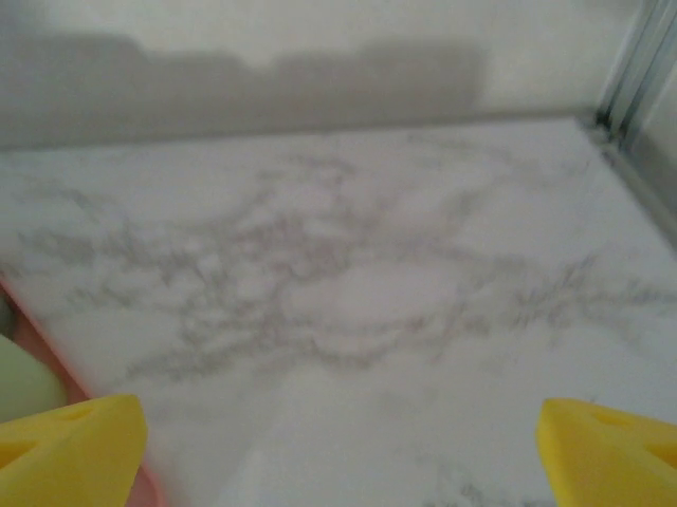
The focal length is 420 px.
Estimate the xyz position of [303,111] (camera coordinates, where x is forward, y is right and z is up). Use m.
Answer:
(0.453, -0.038, 0.159)

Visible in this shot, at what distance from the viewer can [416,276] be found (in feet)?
0.979

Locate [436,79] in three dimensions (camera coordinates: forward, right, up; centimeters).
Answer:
(42.9, 10.2, 18.4)

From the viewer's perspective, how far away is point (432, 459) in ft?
0.709

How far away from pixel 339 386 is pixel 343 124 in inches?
12.27

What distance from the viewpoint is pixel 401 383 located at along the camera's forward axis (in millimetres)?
245

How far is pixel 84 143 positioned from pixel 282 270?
1.046ft

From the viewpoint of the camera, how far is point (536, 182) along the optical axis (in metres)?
0.361

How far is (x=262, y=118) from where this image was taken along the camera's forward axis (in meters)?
0.458

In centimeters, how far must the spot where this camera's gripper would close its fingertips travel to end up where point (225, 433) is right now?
16.4

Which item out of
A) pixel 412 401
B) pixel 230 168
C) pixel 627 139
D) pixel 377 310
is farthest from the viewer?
pixel 627 139

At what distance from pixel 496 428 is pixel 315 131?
333 mm

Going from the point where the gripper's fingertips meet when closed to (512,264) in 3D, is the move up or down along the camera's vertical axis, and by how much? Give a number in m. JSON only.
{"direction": "up", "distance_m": 0.030}

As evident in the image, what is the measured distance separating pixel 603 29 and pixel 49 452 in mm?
513

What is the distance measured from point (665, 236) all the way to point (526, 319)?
14.9 centimetres

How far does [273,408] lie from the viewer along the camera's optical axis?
0.239 m

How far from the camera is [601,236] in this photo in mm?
315

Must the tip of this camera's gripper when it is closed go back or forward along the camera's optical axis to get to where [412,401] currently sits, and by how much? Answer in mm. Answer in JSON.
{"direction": "forward", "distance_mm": 144}

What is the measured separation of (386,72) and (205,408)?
1.160 feet

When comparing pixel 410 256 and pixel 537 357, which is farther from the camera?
pixel 410 256

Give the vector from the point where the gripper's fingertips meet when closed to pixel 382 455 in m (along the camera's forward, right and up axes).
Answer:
(0.126, 0.023, -0.069)

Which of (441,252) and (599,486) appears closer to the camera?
(599,486)

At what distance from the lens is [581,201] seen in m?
0.342

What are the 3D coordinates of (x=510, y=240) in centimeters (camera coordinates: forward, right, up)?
(31.7, 13.1, 1.3)

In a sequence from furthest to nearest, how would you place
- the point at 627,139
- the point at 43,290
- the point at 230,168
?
the point at 627,139 → the point at 230,168 → the point at 43,290

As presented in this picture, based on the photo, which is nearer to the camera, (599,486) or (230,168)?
(599,486)

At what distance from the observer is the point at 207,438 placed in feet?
0.752
